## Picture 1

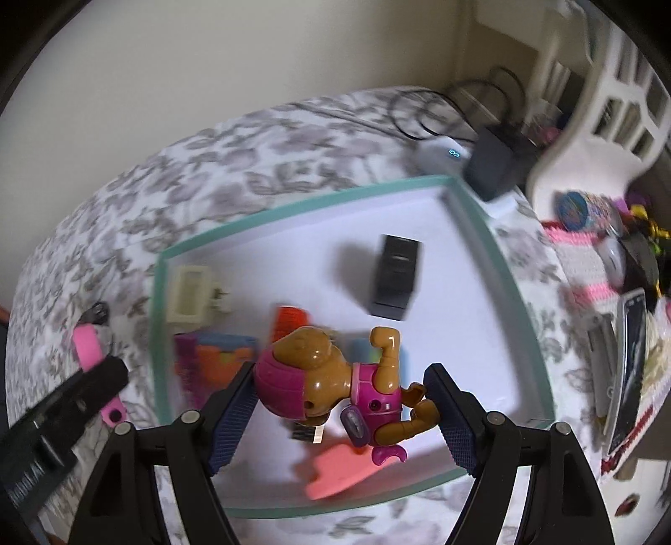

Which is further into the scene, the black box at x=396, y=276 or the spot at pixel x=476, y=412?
The black box at x=396, y=276
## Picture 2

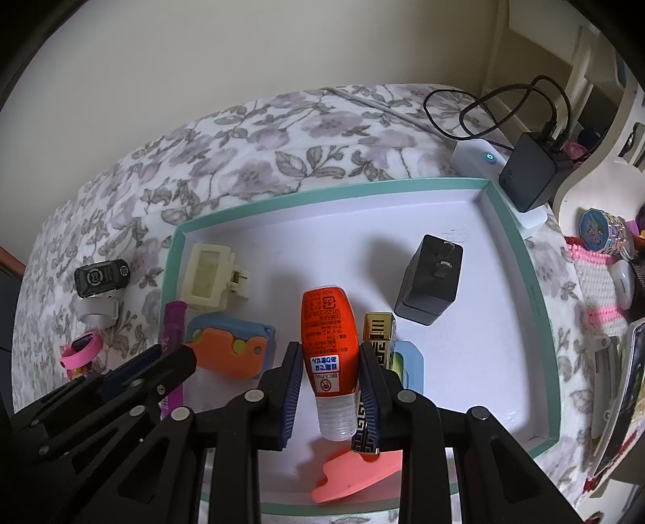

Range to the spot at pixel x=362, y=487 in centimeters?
11.9cm
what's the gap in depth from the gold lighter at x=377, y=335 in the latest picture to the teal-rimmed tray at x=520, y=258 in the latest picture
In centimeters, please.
2.5cm
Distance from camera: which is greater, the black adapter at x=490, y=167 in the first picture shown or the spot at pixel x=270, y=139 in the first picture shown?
The spot at pixel x=270, y=139 in the first picture shown
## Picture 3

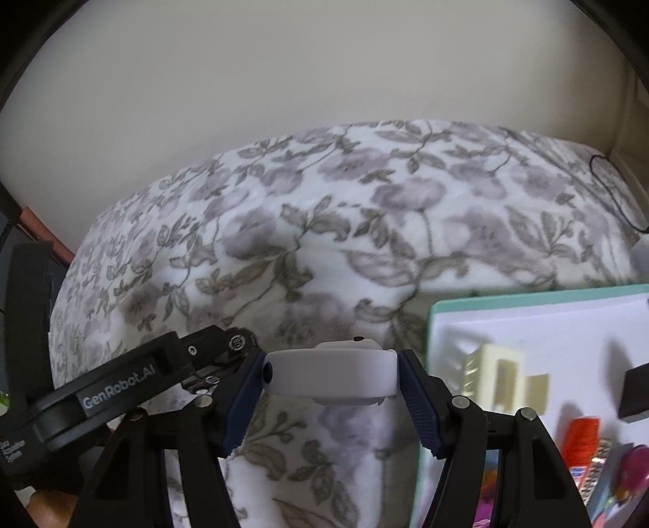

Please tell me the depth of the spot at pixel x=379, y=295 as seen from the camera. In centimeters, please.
17.2cm
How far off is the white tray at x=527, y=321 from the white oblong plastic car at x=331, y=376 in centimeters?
14.2cm
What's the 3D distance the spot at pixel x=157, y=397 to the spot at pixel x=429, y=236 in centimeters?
27.9cm
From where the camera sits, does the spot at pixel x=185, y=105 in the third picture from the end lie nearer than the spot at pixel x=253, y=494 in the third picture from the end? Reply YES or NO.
NO
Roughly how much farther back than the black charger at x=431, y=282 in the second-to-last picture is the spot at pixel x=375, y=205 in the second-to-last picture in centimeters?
7.8cm
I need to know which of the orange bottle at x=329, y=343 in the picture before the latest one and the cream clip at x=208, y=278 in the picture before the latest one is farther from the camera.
The cream clip
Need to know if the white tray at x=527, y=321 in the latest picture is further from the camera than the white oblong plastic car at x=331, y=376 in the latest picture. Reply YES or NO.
YES
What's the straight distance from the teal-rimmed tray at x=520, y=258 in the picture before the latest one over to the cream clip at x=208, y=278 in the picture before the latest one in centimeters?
25.1cm
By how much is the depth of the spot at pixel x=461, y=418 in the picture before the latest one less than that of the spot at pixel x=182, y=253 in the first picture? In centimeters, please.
14.6cm
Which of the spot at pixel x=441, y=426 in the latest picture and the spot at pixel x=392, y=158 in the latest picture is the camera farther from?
The spot at pixel x=392, y=158 in the latest picture
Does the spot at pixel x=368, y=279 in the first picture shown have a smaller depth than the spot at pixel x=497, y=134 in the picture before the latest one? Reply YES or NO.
YES
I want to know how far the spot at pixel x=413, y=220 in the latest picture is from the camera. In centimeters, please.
19.4cm
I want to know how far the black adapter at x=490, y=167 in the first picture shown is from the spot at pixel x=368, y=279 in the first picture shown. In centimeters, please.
14.4cm
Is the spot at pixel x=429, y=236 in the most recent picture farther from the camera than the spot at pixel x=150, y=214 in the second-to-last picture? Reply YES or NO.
NO
